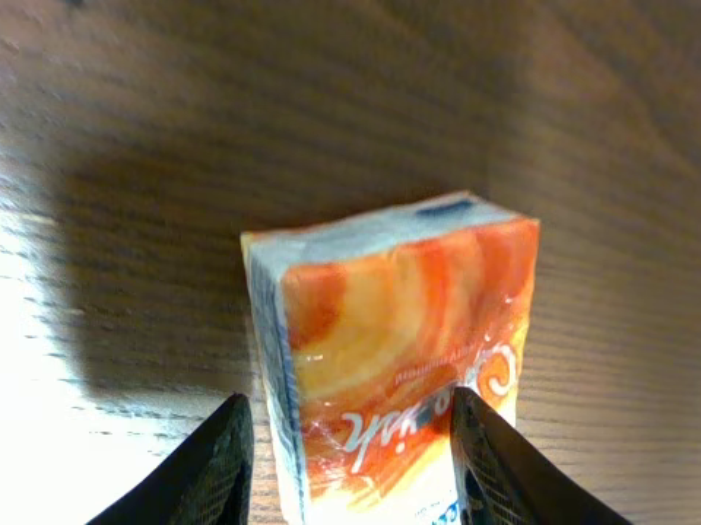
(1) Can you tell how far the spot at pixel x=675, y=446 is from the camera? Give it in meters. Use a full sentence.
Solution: Relative to the camera, the spot at pixel x=675, y=446 sits at a depth of 0.182 m.
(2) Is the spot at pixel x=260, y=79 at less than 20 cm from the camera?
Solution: yes
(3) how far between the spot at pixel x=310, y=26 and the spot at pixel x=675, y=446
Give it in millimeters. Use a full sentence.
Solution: The Euclidean distance from the spot at pixel x=310, y=26 to the spot at pixel x=675, y=446 measures 198 mm.
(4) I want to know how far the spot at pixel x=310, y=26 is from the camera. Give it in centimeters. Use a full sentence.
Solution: In this image, the depth of the spot at pixel x=310, y=26 is roughly 8.7 cm.
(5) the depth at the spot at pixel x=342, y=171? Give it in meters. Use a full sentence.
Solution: The spot at pixel x=342, y=171 has a depth from the camera of 0.098 m.
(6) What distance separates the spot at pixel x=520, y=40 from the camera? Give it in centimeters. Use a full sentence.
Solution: From the lens, the spot at pixel x=520, y=40 is about 10.5 cm away.
